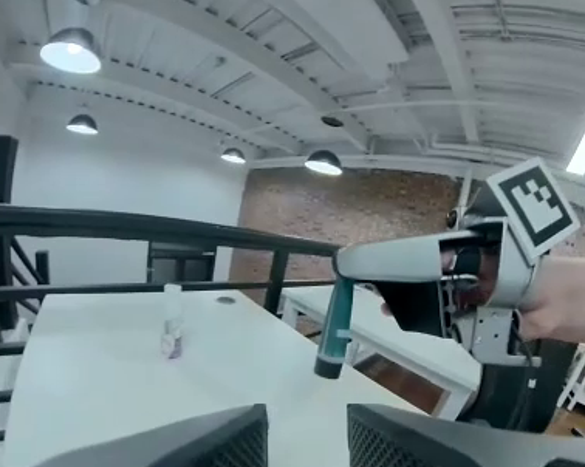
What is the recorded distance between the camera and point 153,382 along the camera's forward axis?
29.5 cm

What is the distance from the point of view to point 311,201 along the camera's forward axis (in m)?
5.187

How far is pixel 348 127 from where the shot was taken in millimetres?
3791

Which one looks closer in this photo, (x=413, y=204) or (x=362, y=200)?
(x=413, y=204)

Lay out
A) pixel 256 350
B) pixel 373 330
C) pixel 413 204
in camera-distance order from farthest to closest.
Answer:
pixel 413 204 → pixel 373 330 → pixel 256 350

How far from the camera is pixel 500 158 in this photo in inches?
99.42

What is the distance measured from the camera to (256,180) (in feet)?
21.668

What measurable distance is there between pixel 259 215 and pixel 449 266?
6203mm

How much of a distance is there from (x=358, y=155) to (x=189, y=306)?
4.389 metres

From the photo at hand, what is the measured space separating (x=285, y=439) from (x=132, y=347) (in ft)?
1.095

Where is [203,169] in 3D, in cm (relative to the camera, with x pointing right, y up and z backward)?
(-221.3, 165.4, -581.7)

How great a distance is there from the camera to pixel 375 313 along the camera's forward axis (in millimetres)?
916

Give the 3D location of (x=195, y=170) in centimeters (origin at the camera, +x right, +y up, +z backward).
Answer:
(-236.6, 159.5, -569.1)

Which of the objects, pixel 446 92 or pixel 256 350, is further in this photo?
pixel 446 92

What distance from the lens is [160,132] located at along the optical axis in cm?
500.1

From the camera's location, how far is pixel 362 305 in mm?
1009

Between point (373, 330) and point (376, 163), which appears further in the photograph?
point (376, 163)

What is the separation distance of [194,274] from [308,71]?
5.442 m

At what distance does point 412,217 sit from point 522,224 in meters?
4.072

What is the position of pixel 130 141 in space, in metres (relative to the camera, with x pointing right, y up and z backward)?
(-3.471, 2.123, -4.601)

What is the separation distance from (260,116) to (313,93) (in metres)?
1.839

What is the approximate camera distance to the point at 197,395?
29.4cm

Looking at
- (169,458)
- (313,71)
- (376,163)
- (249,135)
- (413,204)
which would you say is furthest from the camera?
(249,135)
